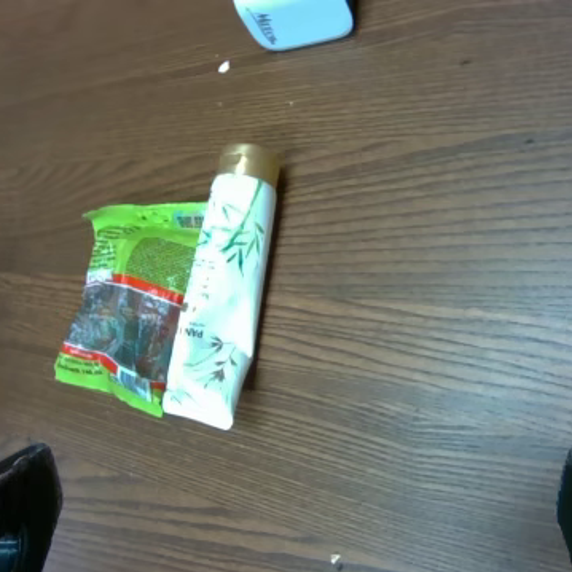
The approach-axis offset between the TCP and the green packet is 11.3 in.
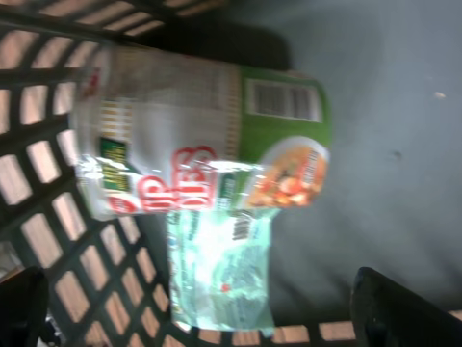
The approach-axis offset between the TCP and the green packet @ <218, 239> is 3.6 in.
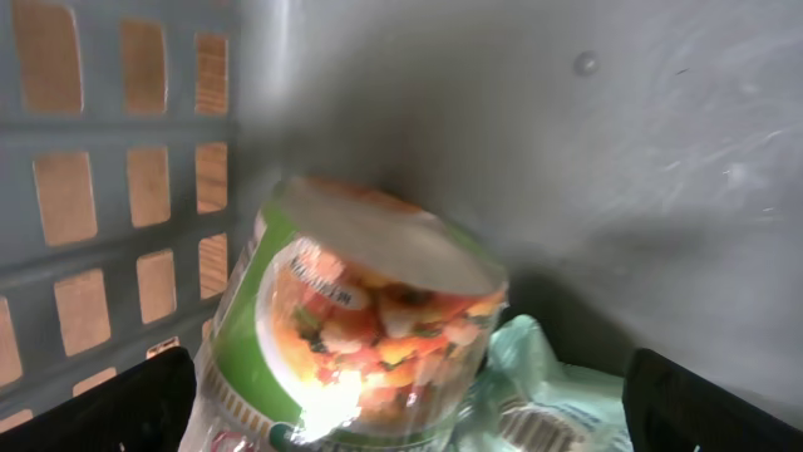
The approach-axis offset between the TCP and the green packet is 0.5 in.
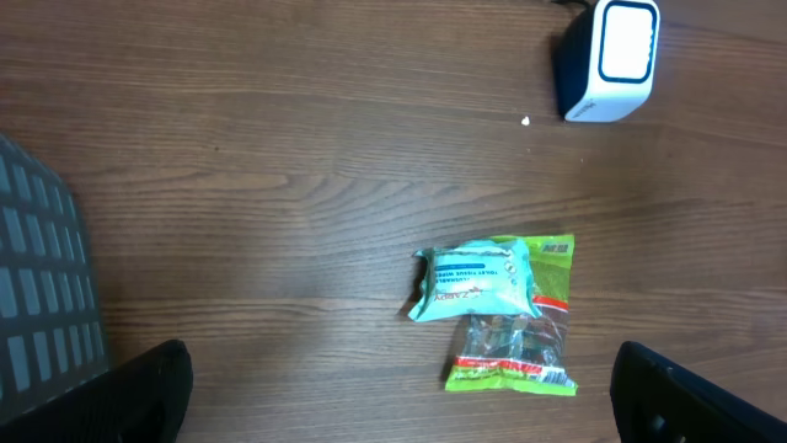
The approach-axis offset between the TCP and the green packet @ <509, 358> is 9.2 in.
